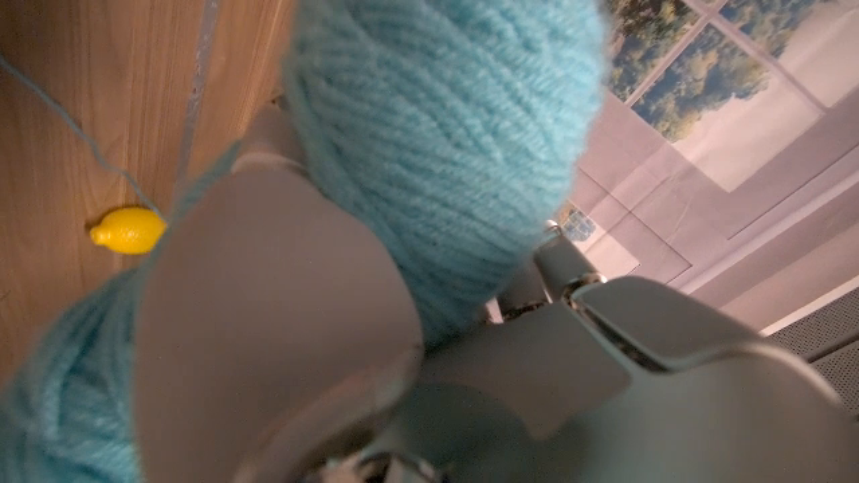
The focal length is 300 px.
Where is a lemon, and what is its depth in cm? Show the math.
Location: (129, 230)
Endpoints: (128, 208), (128, 252)
Span in the image = 252 - 208 = 44 px
True span ~ 5.9 cm
Distance from the camera = focal length * true span / span in the image = 300 * 5.9 / 44 = 40.2 cm
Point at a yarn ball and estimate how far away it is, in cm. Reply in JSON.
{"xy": [443, 89], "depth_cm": 6.8}
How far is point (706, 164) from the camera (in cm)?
45.8
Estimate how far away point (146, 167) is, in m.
0.408
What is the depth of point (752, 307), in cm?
50.1
